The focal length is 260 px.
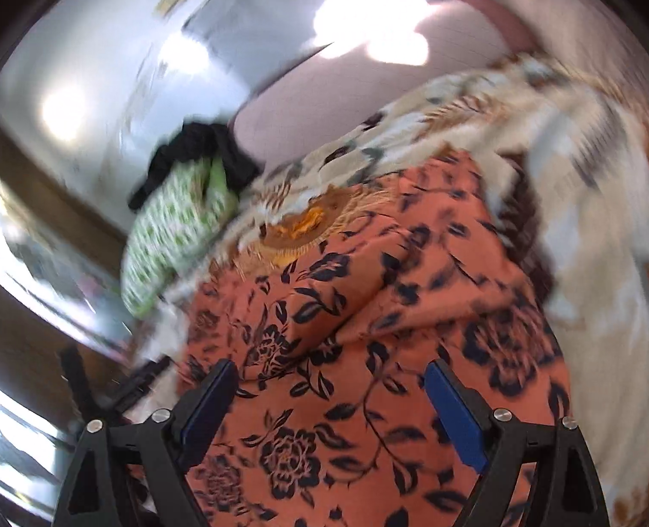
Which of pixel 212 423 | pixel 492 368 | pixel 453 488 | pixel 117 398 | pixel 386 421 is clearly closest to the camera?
pixel 212 423

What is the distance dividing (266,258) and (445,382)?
0.343 meters

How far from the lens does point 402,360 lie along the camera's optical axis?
0.180 m

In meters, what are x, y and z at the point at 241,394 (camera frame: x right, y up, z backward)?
(-0.091, -0.139, -0.250)

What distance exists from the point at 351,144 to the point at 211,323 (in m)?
0.390

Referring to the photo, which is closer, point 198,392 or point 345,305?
point 198,392

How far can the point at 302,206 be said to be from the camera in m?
0.436

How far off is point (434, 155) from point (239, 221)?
1.433 feet

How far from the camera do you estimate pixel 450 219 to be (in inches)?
8.44

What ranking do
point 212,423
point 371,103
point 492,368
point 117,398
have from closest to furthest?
point 212,423 → point 492,368 → point 117,398 → point 371,103

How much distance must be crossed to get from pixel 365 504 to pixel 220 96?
38.61 inches

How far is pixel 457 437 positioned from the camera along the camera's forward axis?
67mm

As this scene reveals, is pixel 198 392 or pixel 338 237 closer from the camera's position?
pixel 198 392

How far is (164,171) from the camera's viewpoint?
0.602 metres

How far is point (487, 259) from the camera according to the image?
172 millimetres

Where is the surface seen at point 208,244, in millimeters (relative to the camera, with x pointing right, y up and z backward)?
(-281, 51, -596)

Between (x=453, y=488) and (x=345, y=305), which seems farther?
(x=345, y=305)

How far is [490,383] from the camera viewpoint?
0.134m

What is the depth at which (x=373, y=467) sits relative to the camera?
0.142 metres

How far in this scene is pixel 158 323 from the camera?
1.959 feet

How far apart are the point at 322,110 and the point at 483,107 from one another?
0.302m

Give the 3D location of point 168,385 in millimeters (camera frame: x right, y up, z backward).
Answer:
(-287, -215, -383)

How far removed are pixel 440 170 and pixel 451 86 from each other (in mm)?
264
